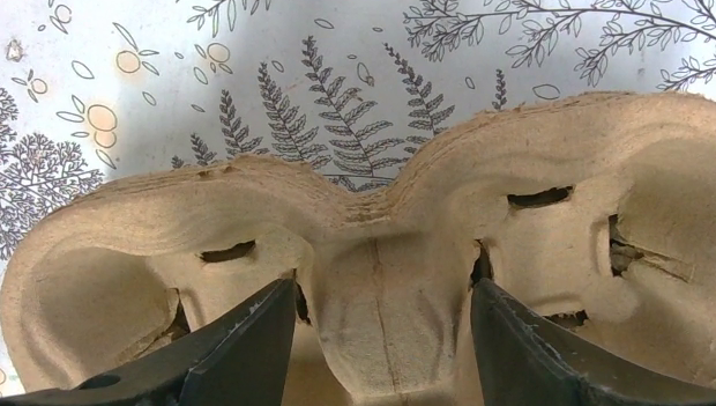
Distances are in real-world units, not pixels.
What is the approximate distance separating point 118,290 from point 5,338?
0.105ft

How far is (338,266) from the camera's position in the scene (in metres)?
0.130

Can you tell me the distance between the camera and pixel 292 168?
0.438 feet

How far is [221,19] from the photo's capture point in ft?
0.611

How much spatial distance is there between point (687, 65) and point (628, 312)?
0.333 ft

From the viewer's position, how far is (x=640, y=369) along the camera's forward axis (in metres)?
0.077

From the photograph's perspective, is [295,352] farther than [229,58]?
No

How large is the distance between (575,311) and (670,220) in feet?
0.130

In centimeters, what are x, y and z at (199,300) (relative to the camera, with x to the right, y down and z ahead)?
(-5.4, 3.3, 17.0)

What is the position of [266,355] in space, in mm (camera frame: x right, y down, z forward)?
(-21, 36, 116)

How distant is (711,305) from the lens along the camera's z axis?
126 mm

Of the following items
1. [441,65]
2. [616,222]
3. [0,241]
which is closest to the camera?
[616,222]

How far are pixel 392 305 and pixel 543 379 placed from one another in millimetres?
55

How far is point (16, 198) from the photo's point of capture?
0.206 m

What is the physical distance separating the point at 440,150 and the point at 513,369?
0.054 m

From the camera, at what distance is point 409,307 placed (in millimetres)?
128

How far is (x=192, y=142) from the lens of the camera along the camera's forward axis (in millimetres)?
198

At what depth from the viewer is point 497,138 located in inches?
4.70

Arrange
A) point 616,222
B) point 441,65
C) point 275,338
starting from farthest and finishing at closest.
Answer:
point 441,65 → point 616,222 → point 275,338

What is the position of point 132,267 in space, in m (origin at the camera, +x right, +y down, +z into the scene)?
(-0.070, 0.020, 0.157)

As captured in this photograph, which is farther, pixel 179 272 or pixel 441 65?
pixel 441 65

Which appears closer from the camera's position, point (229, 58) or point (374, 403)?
point (374, 403)

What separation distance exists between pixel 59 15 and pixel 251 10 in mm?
69
